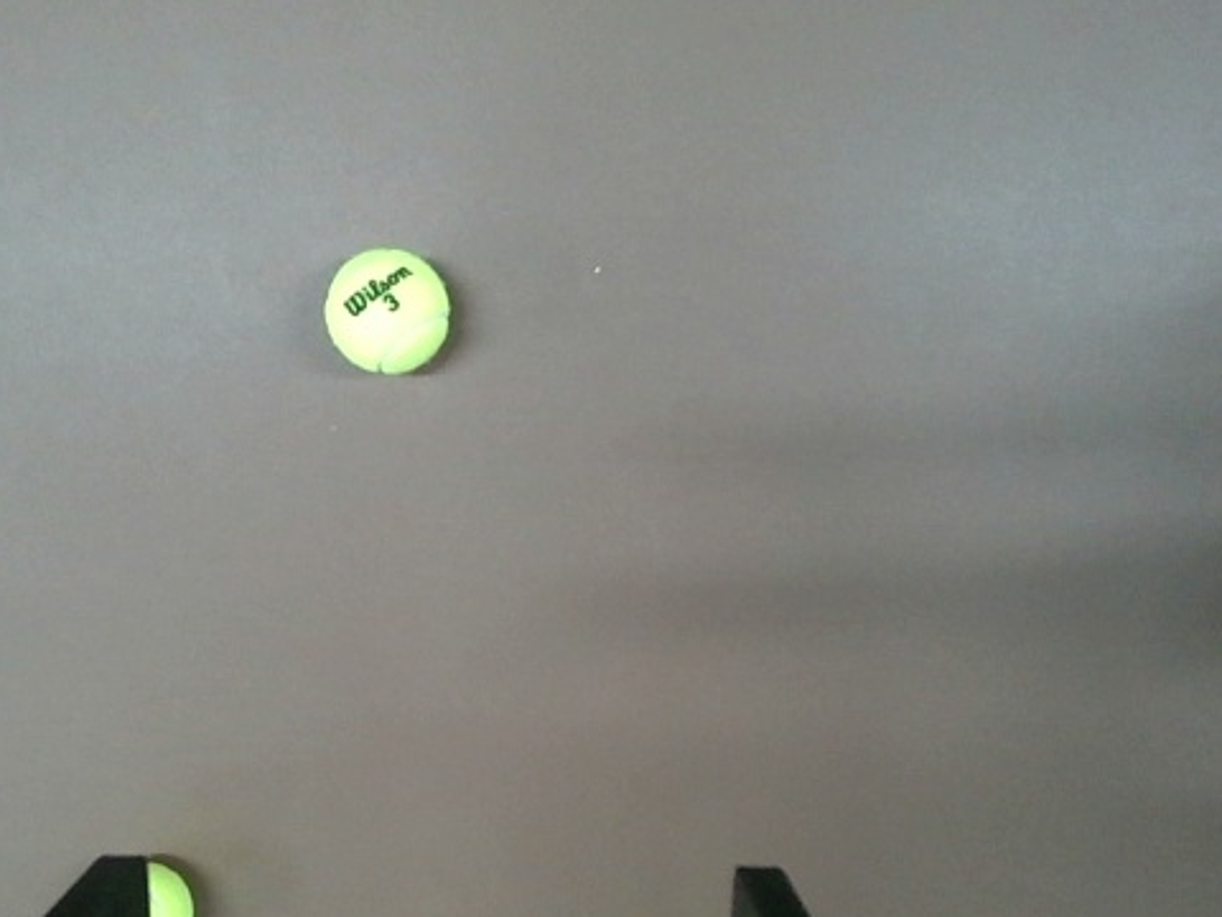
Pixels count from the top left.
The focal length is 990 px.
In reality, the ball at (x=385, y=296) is 2.6 inches wide.
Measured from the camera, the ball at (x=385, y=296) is 20.7 inches away.
